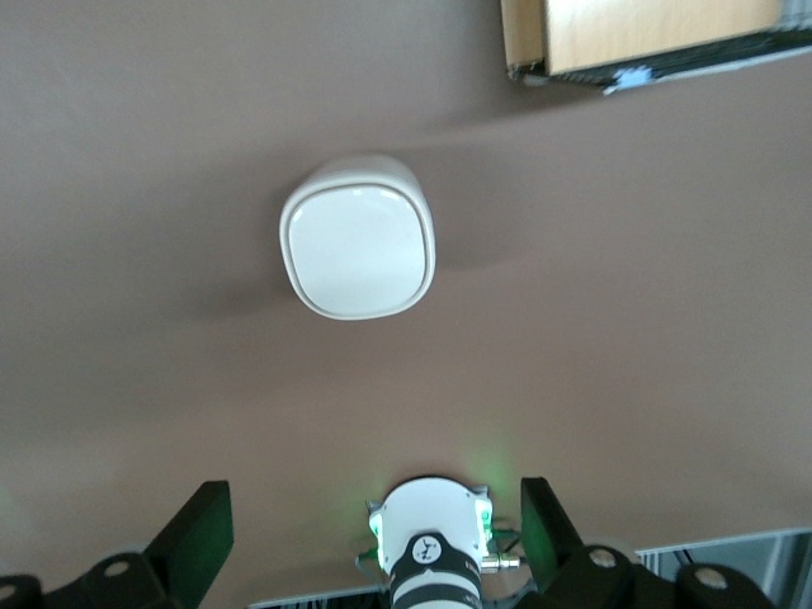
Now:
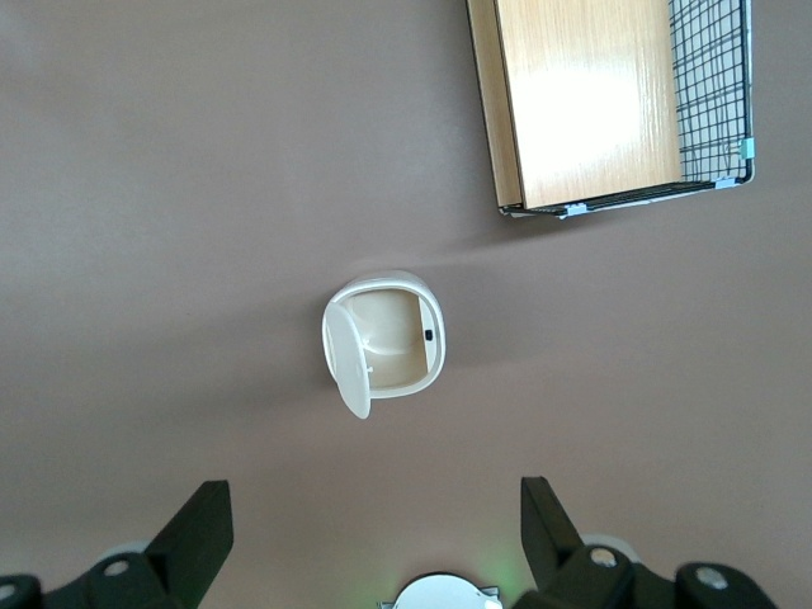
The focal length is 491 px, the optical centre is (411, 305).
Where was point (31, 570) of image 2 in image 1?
[2, 481]
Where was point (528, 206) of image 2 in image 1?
[553, 68]
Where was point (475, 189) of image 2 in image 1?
[476, 41]
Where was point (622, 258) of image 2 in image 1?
[657, 135]
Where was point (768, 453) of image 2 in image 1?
[784, 357]
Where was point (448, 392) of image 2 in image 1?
[438, 298]
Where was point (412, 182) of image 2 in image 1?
[393, 30]
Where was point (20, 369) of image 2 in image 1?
out of view
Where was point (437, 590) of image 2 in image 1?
[426, 493]
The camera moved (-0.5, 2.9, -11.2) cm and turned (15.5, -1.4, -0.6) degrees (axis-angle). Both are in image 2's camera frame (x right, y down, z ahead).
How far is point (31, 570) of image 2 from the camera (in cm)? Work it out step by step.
Same point in image 1: (2, 481)
Lens distortion: small
With the camera's turn undone = (2, 481) rotated by (-15.5, 1.4, 0.6) degrees = (-39, 640)
Disparity in x = -39 - 31 = -70 px
Pixels from centre = -39 - 411 = -450 px
Depth = (focal length * move right - pixels from centre * move ahead) / disparity = (491 * (-0.5) - (-450) * (-11.2)) / (-70) = (-245.5 - 5040) / (-70) = -5285.5 / (-70) = 75.5 cm
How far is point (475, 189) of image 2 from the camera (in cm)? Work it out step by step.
Same point in image 1: (476, 41)
Lens distortion: small
With the camera's turn undone = (476, 41) rotated by (-15.5, 1.4, 0.6) degrees = (483, 194)
Disparity in x = 483 - 475 = 8 px, too small to triangulate
Depth by eye ~ 63.9 cm
